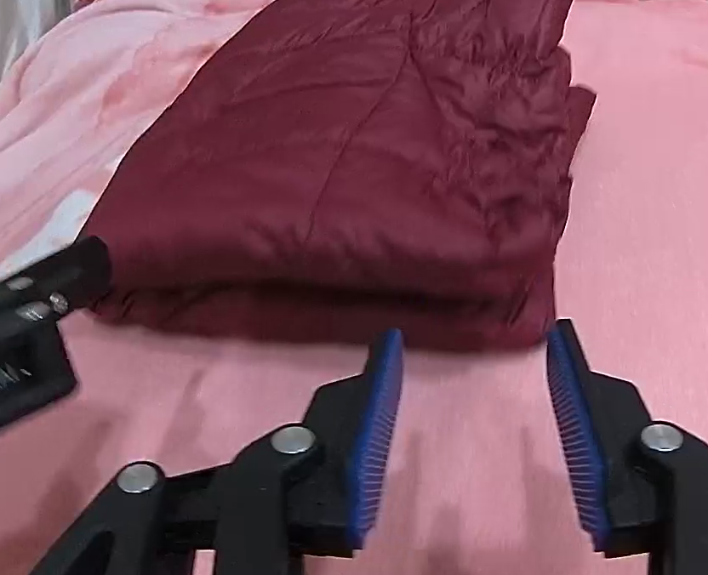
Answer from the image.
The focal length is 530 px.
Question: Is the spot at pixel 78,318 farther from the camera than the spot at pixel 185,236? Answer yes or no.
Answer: yes

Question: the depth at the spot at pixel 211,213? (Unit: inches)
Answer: 8.4 in

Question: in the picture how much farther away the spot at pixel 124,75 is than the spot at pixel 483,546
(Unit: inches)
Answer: 14.9 in

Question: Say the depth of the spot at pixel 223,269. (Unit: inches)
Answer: 8.7 in

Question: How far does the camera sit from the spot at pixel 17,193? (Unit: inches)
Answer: 17.1 in

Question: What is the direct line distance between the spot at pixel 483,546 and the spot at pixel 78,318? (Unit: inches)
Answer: 9.8 in

